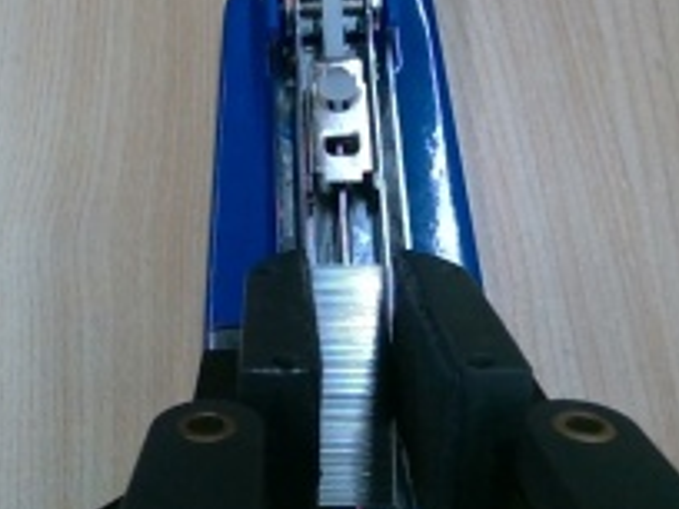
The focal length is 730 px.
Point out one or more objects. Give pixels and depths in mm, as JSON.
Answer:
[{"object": "open stapler", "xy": [341, 84], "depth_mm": 136}]

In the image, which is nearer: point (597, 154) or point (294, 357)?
point (294, 357)

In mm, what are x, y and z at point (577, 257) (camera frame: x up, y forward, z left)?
(-1, 160, -51)

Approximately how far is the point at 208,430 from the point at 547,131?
12.4 centimetres

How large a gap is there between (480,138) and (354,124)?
0.044 meters

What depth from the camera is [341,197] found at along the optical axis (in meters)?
0.134

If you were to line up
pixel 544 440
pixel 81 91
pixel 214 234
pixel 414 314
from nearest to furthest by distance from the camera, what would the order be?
pixel 544 440, pixel 414 314, pixel 214 234, pixel 81 91

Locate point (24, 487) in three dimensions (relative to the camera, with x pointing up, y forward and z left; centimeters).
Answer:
(-4.8, 14.3, 6.5)

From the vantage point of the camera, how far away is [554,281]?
158mm

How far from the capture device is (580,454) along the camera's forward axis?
0.219ft

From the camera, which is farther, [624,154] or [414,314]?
[624,154]

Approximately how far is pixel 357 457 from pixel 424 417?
1.5 cm

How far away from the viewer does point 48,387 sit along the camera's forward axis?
149 millimetres

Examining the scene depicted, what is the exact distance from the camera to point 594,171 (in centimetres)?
16.6

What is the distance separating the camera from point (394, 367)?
9.8cm

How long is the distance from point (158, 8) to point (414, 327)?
0.126m

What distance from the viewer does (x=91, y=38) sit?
0.175m

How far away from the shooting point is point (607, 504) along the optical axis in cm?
6.0
